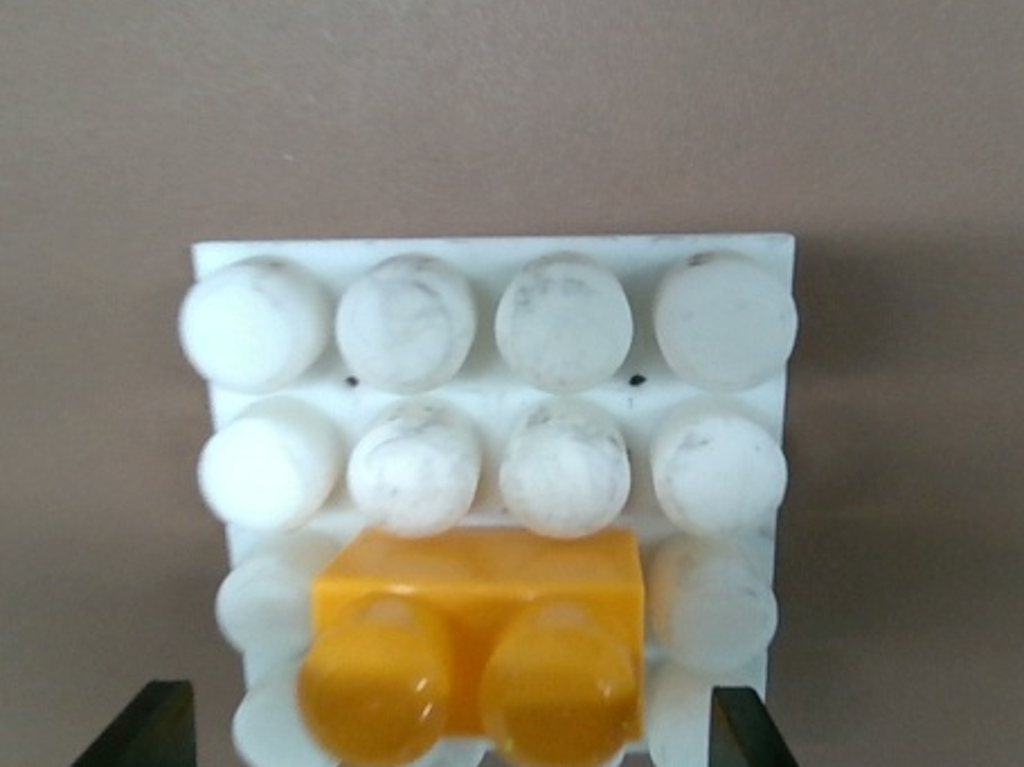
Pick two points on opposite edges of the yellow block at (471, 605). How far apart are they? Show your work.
Real size ≈ 4.3 cm
Edges: (471, 529), (471, 734)
Size in the image = 734 - 529 = 205 px
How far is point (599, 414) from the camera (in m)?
0.187
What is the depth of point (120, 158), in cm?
19.2
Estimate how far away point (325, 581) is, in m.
0.171
